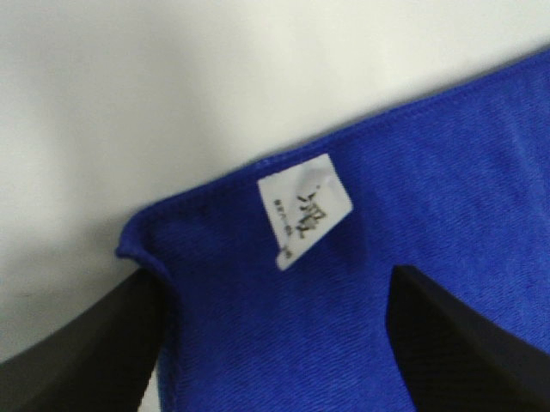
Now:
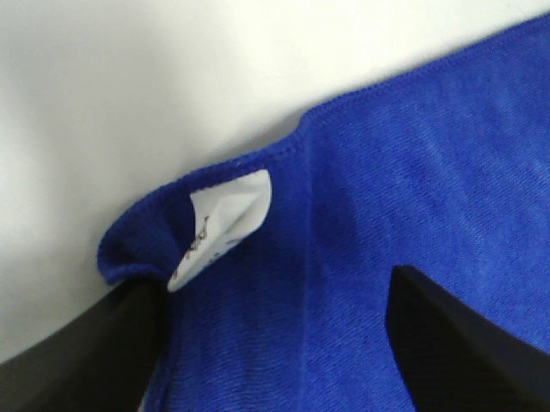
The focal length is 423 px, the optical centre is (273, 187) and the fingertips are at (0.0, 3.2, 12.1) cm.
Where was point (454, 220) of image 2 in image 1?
[533, 211]
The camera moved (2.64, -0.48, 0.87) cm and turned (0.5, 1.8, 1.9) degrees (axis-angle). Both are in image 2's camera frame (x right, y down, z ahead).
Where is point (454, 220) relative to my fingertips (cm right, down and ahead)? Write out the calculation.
Same point in image 1: (533, 211)
Lens distortion: small
Without the rotation = (533, 211) rotated by (-0.5, -1.8, -1.9) degrees = (516, 206)
Disparity in x = 516 - 454 = 62 px
Pixels from centre = 516 - 273 = 243 px
Depth = (focal length * move right - pixels from centre * move ahead) / disparity = (423 * 2.64 - 243 * 0.87) / 62 = (1116.72 - 211.41) / 62 = 905.31 / 62 = 14.6 cm
Right of the camera = (x - centre x) * depth / focal length = (454 - 273) * 14.6 / 423 = 6.2 cm
Down from the camera = (y - centre y) * depth / focal length = (220 - 187) * 14.6 / 423 = 1.1 cm
From the fingertips = (right, down, depth) - fingertips = (6.2, 1.1, 14.6) - (0.0, 3.2, 12.1) = (6.2, -2.1, 2.5) cm
Would closing now pinch that exact spot? no
